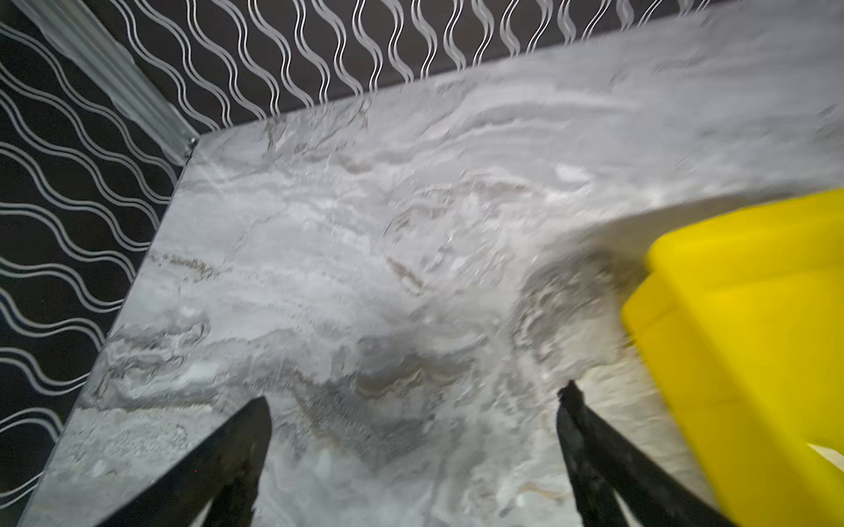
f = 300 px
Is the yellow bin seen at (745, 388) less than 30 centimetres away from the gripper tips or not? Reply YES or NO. YES.
